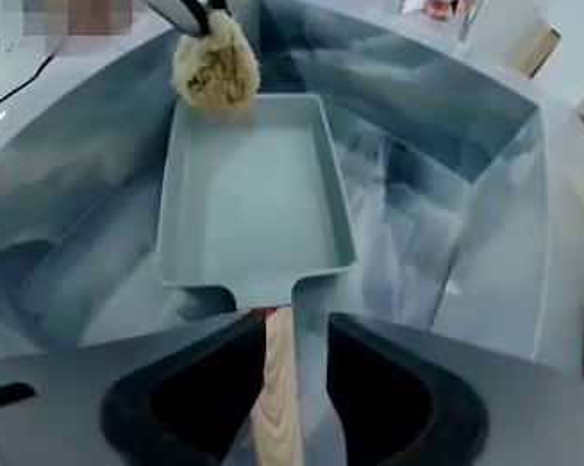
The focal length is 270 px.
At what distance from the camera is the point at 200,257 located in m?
0.239

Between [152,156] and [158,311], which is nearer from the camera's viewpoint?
[158,311]

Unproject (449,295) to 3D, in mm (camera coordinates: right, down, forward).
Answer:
(143, 61, 228)

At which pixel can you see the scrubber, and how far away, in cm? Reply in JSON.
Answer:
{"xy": [213, 74], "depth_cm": 13.1}

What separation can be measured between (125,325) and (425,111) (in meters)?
0.368

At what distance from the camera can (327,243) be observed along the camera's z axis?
0.255 meters

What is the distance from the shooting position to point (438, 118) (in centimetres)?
26.1

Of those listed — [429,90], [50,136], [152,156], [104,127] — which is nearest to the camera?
[50,136]

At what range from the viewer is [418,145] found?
0.306 m

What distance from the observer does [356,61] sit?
0.259 m

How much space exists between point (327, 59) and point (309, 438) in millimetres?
380

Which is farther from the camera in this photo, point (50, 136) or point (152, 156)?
point (152, 156)

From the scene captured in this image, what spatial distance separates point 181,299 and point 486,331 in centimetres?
23.1

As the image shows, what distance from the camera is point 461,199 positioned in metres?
0.293

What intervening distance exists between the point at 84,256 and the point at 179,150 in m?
0.140

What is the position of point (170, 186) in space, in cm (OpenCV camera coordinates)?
(-11.0, -4.0, 23.1)

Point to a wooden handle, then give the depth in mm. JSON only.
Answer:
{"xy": [274, 425], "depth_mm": 155}

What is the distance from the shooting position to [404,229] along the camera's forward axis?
27.2cm

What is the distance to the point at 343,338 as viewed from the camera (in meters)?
0.097
